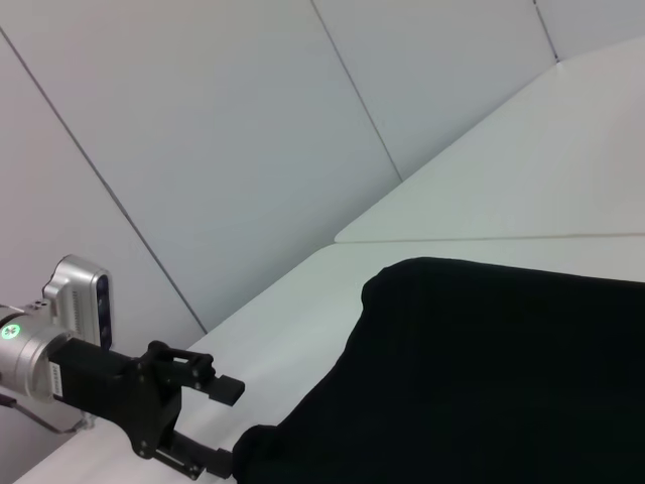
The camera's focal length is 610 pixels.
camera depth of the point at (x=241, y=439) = 0.48 m
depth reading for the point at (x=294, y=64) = 0.88 m
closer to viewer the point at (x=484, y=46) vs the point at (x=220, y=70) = The point at (x=220, y=70)
